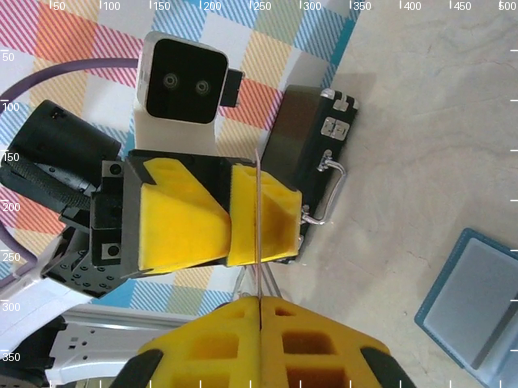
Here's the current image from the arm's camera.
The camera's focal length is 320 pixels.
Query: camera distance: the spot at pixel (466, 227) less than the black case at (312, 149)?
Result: yes
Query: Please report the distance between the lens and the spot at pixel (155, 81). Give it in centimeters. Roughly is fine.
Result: around 17 cm
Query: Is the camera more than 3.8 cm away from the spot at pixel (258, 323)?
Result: yes
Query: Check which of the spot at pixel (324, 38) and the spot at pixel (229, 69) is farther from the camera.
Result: the spot at pixel (324, 38)
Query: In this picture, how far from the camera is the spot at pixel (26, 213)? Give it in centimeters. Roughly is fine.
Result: around 62 cm
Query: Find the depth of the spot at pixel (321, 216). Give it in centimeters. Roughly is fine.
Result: around 51 cm
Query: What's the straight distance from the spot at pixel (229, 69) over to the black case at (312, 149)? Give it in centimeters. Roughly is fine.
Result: around 32 cm
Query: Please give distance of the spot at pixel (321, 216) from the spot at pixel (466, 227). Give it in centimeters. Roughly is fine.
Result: around 24 cm
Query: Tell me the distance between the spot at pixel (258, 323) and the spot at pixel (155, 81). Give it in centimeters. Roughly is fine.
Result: around 14 cm
